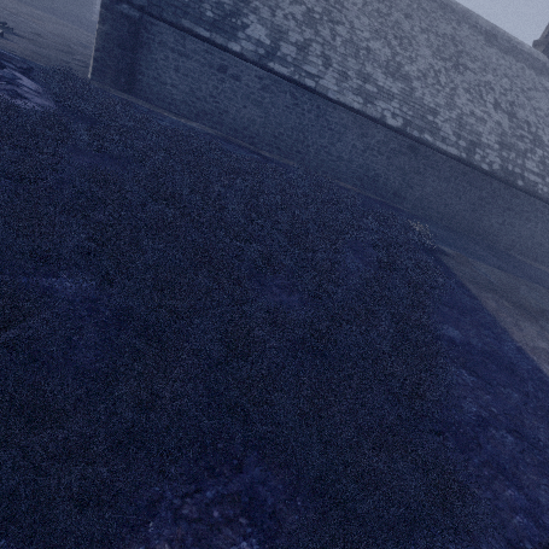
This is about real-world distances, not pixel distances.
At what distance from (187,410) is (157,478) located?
552 millimetres

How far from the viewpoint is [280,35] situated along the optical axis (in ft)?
51.3

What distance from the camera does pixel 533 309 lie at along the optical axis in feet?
37.2

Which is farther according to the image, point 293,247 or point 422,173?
point 422,173

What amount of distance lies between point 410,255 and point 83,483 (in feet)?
29.0

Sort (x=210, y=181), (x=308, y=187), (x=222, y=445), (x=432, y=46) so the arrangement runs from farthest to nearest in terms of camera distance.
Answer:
(x=432, y=46) > (x=308, y=187) > (x=210, y=181) > (x=222, y=445)

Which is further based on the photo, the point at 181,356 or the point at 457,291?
the point at 457,291

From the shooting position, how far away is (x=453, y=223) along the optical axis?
18165 mm

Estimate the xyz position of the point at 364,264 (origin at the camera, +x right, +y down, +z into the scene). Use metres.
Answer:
(2.16, -0.21, 9.01)

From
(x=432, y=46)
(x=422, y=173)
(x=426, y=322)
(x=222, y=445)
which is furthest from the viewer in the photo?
(x=432, y=46)

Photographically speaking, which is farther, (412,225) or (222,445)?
(412,225)

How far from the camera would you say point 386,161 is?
16813 millimetres

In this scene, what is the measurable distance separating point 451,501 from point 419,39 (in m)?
20.1

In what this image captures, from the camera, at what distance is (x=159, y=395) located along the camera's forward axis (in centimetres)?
340

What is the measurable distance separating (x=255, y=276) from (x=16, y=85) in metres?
8.34

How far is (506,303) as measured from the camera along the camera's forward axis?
10.8m

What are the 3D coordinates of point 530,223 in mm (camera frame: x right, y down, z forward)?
(12503, -2439, 18205)

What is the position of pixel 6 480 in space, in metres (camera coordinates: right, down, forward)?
(-1.59, 1.24, 2.35)

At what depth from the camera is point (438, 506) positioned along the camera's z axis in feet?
10.4

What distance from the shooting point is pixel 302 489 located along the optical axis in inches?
124

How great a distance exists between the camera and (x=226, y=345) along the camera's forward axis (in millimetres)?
4342

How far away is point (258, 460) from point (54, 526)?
4.97 ft

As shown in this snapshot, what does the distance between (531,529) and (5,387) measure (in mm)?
5104
